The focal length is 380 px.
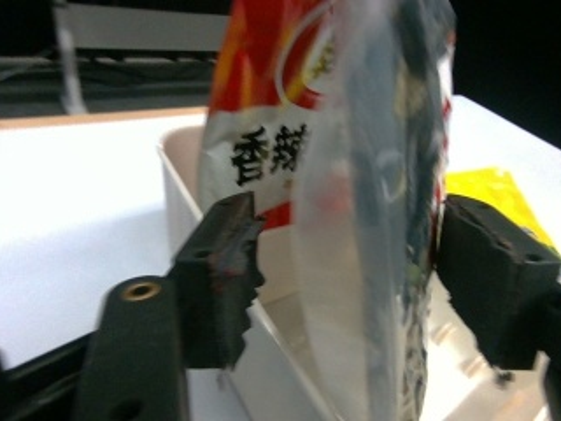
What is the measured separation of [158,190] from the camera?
308mm

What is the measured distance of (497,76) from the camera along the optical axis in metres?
0.95

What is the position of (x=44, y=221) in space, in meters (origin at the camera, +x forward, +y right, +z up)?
(0.262, -0.153, -0.008)

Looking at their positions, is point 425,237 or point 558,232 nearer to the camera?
point 425,237

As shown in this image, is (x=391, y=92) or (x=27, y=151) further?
(x=27, y=151)

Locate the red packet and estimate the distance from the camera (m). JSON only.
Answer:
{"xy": [267, 106], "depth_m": 0.169}

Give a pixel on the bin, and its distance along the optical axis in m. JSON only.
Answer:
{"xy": [183, 188], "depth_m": 0.163}

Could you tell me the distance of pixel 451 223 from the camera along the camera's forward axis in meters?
0.09

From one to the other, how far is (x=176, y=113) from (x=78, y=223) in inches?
7.55

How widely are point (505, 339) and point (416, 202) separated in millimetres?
33

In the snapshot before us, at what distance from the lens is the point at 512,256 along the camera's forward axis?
6.9 cm

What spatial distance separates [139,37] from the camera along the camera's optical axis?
1568mm

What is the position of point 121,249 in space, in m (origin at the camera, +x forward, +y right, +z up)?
(0.255, -0.101, -0.026)

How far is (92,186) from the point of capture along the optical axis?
0.978 feet

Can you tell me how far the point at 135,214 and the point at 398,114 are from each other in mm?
249

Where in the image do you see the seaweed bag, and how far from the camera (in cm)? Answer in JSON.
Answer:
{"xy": [381, 218], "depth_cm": 7.2}

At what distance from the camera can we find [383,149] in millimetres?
69

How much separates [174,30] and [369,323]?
1766 mm

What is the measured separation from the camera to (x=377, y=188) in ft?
0.23

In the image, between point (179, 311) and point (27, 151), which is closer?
point (179, 311)
